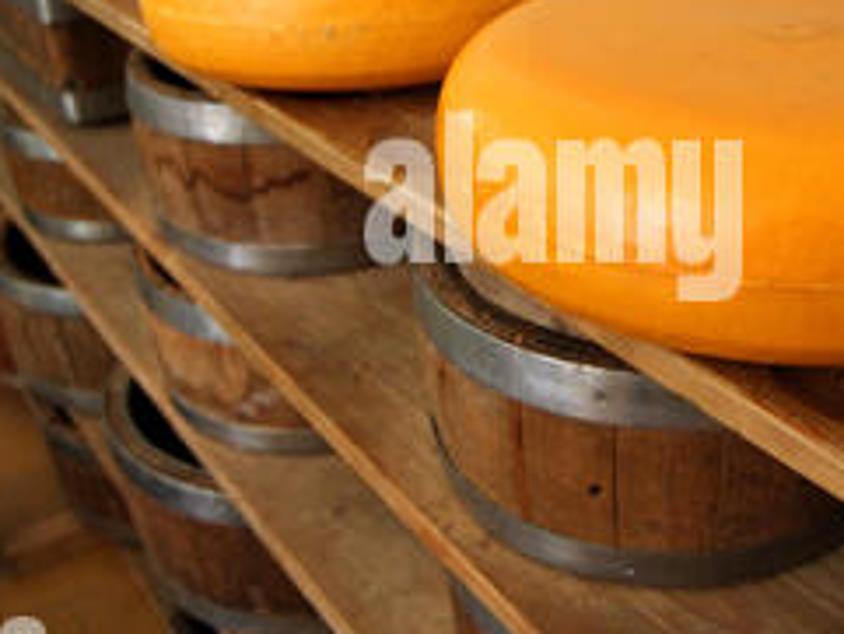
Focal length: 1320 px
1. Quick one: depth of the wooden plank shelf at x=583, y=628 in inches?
36.3 inches
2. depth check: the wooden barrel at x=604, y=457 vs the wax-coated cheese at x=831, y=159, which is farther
the wooden barrel
